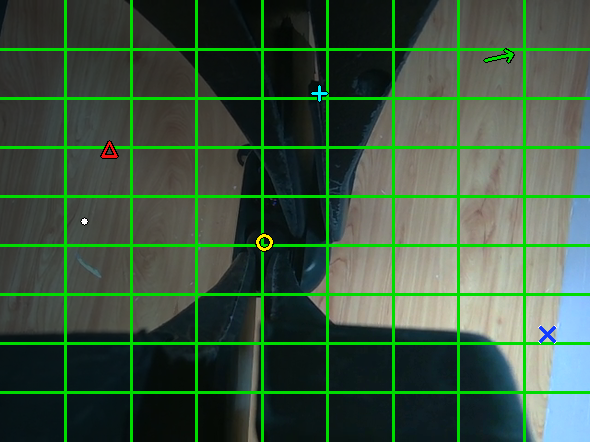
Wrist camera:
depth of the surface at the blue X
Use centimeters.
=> 54.9 cm
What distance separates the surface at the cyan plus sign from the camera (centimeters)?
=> 9.1 cm
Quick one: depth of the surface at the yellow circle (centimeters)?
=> 15.0 cm
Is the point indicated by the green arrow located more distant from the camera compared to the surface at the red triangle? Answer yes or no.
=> yes
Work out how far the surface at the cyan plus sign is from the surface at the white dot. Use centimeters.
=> 34.2 cm
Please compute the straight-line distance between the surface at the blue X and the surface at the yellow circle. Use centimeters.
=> 55.1 cm
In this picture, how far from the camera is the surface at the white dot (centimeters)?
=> 36.3 cm
